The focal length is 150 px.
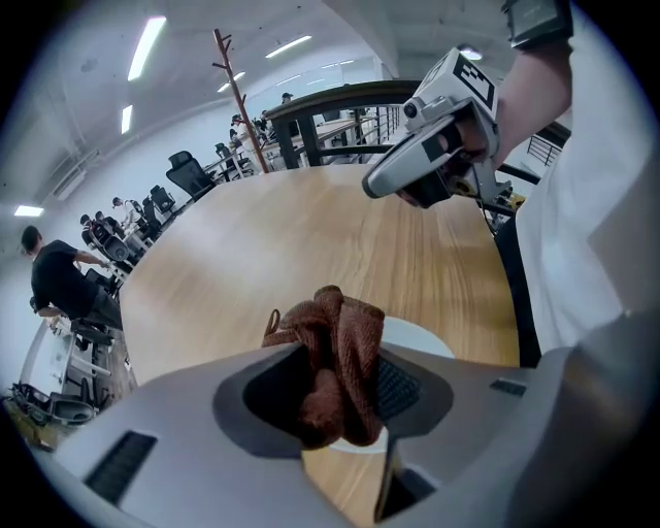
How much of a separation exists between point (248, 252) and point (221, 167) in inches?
158.74

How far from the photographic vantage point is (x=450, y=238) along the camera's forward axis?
21.4cm

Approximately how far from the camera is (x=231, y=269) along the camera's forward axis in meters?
0.259

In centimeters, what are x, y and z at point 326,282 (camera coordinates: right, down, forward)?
(-0.5, 2.5, 20.8)

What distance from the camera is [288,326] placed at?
3.75 inches

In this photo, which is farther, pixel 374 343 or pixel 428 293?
pixel 428 293

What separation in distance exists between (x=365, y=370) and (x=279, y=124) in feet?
2.570

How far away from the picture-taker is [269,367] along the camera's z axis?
6.1 centimetres

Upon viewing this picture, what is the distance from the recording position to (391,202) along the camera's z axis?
0.297 metres

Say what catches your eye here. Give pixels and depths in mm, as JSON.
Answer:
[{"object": "brown cloth", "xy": [336, 356], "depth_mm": 83}]

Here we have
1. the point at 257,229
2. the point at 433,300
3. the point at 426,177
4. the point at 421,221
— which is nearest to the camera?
the point at 426,177

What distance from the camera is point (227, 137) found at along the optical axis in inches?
114.43

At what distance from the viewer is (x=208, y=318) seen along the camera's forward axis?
0.660 ft

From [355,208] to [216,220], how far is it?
42.6cm

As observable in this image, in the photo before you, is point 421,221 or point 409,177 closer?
point 409,177

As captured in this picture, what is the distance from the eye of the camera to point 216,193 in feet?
2.064

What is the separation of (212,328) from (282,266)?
14.3cm

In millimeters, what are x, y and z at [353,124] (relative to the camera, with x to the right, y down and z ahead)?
(214, -1282, 1138)
